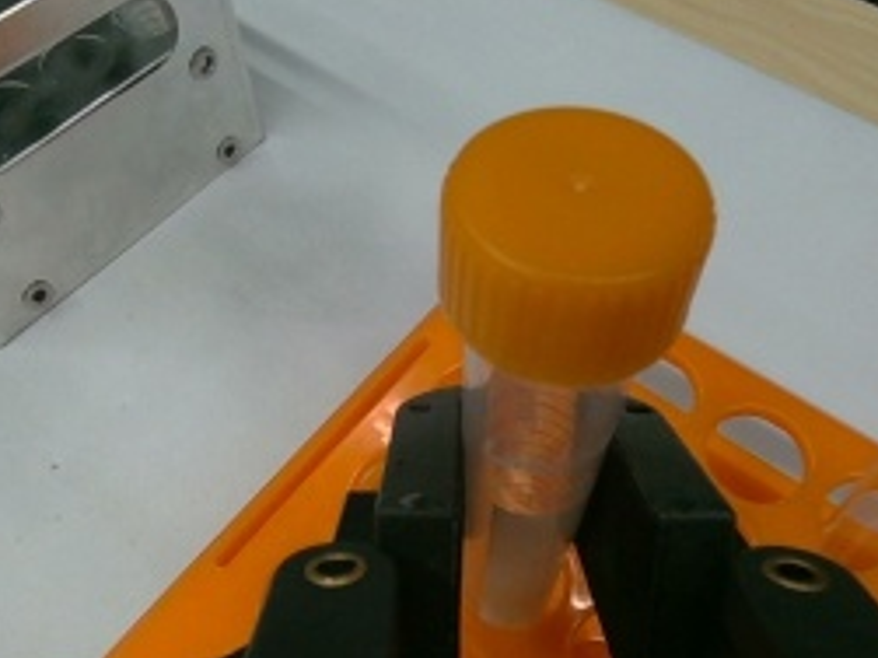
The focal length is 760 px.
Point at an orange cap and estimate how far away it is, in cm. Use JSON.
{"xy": [575, 229], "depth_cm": 5.4}
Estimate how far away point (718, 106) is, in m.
0.251
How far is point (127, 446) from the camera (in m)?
0.190
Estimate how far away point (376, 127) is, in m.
0.246
